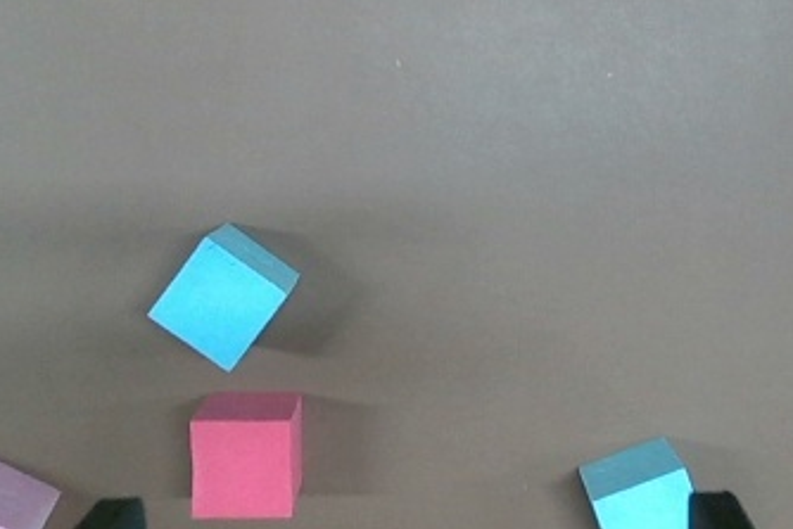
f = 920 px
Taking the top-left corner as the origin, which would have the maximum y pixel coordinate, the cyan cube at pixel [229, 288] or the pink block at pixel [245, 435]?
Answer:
the pink block
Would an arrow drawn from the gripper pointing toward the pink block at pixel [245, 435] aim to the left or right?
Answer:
left
